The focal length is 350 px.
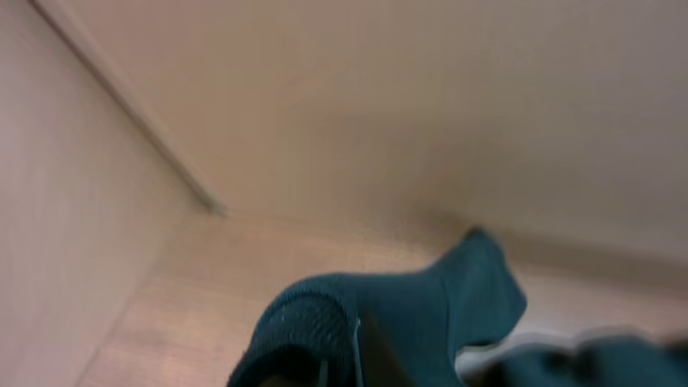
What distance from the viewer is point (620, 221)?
16.97 inches

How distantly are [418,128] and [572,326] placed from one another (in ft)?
1.322

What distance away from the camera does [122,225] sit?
0.579 metres

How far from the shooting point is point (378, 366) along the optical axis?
60 mm

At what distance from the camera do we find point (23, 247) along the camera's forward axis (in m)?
0.441

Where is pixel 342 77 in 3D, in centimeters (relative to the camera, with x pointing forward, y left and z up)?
(35.5, 0.3, 11.8)

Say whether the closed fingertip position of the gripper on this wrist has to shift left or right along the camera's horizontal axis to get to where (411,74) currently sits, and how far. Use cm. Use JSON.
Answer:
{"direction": "right", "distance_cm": 6.3}

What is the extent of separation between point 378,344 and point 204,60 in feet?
1.311

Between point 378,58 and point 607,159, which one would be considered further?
point 607,159

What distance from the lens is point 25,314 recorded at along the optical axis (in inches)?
17.98

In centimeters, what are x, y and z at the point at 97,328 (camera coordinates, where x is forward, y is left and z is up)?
(56.6, 40.6, -22.0)

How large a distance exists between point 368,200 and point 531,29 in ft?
1.067

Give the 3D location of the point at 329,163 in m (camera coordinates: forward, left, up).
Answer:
(0.488, 0.022, 0.042)

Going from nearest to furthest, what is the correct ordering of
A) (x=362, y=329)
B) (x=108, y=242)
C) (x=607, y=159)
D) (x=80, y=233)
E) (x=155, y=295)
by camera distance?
1. (x=362, y=329)
2. (x=607, y=159)
3. (x=80, y=233)
4. (x=108, y=242)
5. (x=155, y=295)

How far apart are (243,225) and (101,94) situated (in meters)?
0.330

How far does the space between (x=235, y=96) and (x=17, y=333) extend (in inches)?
16.60

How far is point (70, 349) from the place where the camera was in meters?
0.527

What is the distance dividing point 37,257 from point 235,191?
0.293 metres

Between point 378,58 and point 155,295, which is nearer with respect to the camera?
point 378,58

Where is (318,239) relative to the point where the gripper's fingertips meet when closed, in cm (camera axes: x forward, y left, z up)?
(57.7, 5.0, -5.3)

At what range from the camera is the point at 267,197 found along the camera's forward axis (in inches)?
24.69

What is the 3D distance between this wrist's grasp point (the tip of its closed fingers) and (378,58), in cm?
28.1

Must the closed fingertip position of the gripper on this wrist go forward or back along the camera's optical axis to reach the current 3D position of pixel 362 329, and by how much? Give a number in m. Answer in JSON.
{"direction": "back", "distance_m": 0.021}

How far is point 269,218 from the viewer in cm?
69.9

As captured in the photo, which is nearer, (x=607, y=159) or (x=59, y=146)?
(x=607, y=159)

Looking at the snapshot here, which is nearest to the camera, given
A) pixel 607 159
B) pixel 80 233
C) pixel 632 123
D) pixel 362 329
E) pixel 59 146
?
pixel 362 329

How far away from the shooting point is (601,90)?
296 mm
